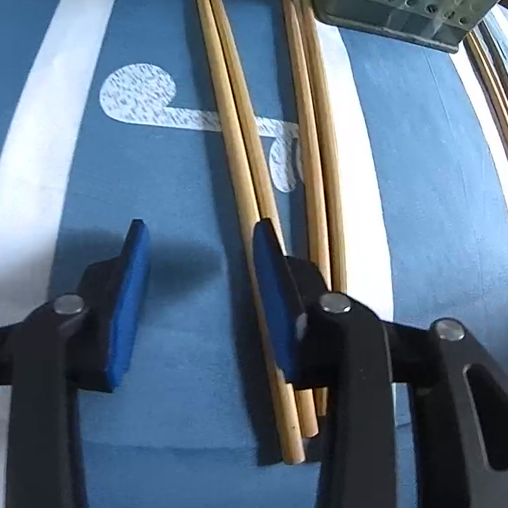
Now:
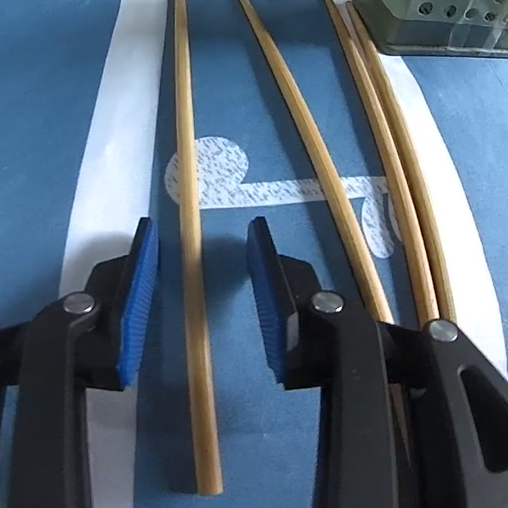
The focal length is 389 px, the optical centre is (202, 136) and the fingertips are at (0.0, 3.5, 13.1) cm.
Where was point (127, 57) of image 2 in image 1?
out of view
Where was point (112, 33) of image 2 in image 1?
out of view
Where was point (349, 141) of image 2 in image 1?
[271, 89]
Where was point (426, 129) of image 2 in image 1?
[345, 91]
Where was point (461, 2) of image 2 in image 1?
out of view
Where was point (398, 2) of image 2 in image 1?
out of view
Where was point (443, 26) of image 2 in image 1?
[383, 7]
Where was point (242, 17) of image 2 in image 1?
out of view
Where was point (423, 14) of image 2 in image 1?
out of view
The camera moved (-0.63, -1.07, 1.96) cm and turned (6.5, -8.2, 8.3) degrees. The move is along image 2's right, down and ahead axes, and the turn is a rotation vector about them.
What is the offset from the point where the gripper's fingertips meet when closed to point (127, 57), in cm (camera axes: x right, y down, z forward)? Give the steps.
Same point in image 1: out of view, so can't triangulate
Depth by eye ≈ 18.7 cm
Right of the camera = (x - centre x) × depth / focal length = (127 - 202) × 18.7 / 389 = -3.6 cm
Down from the camera = (y - centre y) × depth / focal length = (57 - 136) × 18.7 / 389 = -3.8 cm
From the fingertips = (right, down, depth) - fingertips = (-3.6, -3.8, 18.7) - (0.0, 3.5, 13.1) = (-3.6, -7.3, 5.6) cm
Between the fingers? no
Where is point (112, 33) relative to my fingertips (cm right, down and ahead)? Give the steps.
Same point in image 1: out of view, so can't triangulate
Depth by eye ≈ 20.0 cm
Right of the camera ≈ -4.8 cm
Down from the camera ≈ -5.5 cm
From the fingertips = (right, down, depth) - fingertips = (-4.8, -5.5, 20.0) - (0.0, 3.5, 13.1) = (-4.8, -9.0, 6.9) cm
Between the fingers? no
